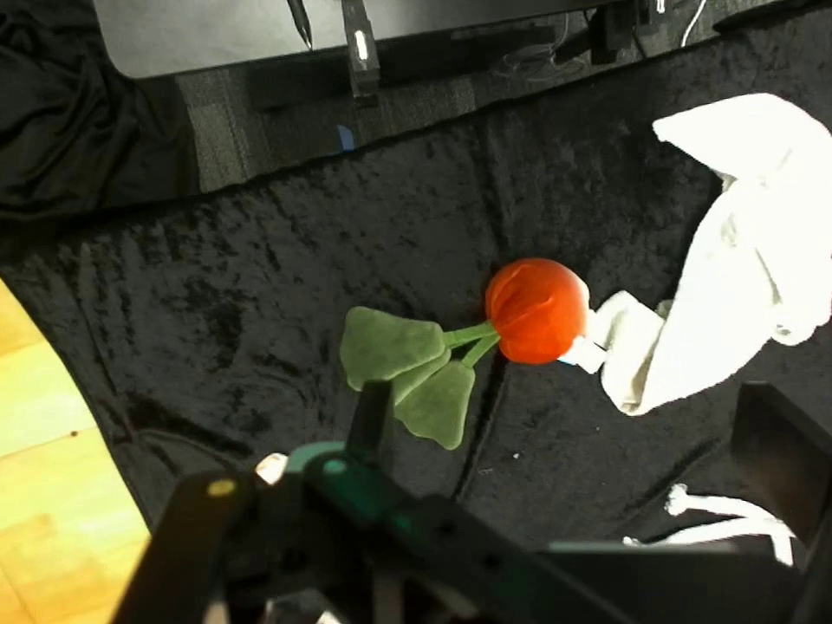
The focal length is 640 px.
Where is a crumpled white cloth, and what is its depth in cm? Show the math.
Position in the image: (756, 261)
Edges: (685, 396), (781, 99)
Span in pixels = sqrt((781 - 685)**2 + (396 - 99)**2) = 312 px
Actual span ~ 24.9 cm
Distance from the camera = focal length * actual span / span in pixels = 640 * 24.9 / 312 = 51.1 cm
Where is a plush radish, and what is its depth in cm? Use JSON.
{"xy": [537, 310], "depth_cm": 46.8}
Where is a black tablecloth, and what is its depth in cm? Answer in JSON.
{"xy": [237, 286], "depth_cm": 50.5}
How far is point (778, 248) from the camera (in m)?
0.486
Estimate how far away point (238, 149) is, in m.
1.416
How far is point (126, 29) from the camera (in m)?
0.483
